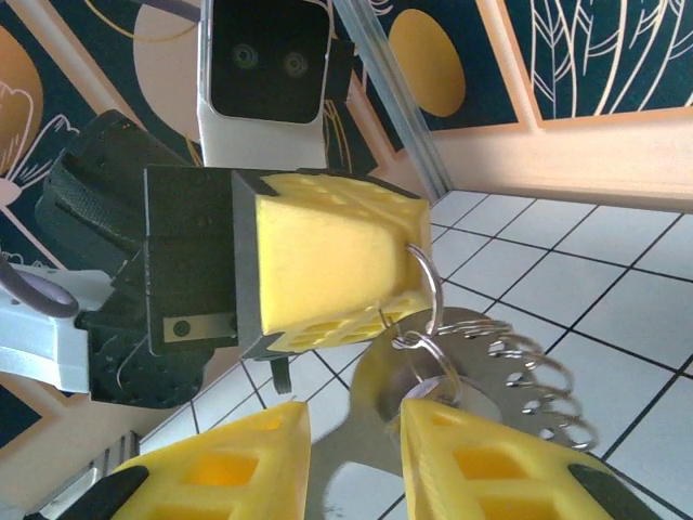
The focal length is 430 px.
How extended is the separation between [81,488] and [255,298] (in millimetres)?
745

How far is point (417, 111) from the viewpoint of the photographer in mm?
788

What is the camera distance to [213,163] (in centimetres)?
15.3

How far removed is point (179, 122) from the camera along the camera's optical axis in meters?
0.657

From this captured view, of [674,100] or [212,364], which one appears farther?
[212,364]

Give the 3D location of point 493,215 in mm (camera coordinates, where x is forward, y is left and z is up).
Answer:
(675, -233, 78)

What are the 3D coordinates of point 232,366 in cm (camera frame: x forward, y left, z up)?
(71.9, 19.2, -17.2)

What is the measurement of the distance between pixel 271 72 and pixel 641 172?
0.525m

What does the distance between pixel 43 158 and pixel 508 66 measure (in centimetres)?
65.2

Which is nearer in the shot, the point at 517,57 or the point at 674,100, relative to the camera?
the point at 674,100

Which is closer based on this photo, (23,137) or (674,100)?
(674,100)

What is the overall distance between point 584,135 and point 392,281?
56.4 cm

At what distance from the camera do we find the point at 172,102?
2.126 ft

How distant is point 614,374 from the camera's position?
1.202ft

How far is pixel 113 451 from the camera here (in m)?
0.691

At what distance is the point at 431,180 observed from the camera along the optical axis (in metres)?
0.849

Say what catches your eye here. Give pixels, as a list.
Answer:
- keyring (436, 290)

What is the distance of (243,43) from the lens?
0.470 feet
